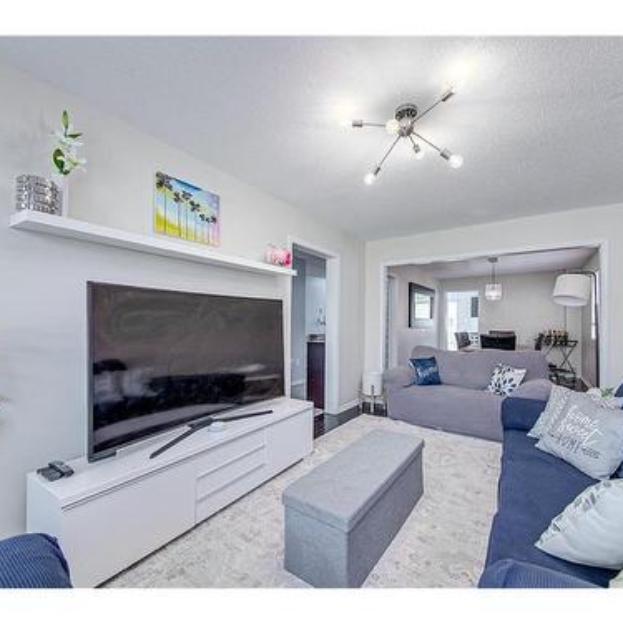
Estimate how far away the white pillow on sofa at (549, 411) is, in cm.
201.4
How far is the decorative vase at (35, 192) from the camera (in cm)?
150.8
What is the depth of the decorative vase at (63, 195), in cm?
161.5
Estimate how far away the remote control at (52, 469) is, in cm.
149.8
